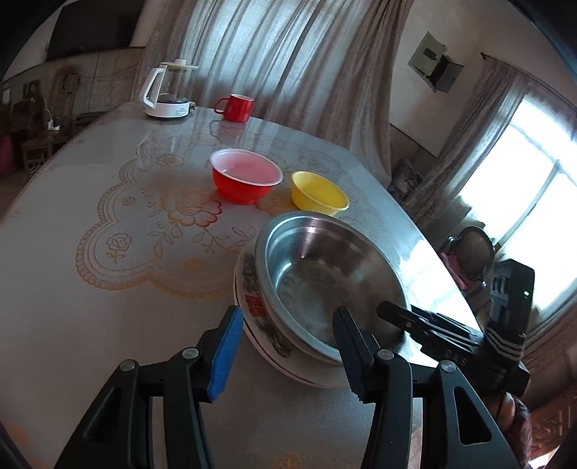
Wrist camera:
Which has more distance from the camera: the point at <407, 169> or the point at <238, 350>?
The point at <407, 169>.
Please report the distance between the lens and the point at <203, 82>. No need to be exact.
49 inches.
how far away is the red mug from the camera in this shot
No need to be exact.
23 inches.
Say whether the steel bowl sits closer to the lens than the point at <228, 113> does.
Yep.
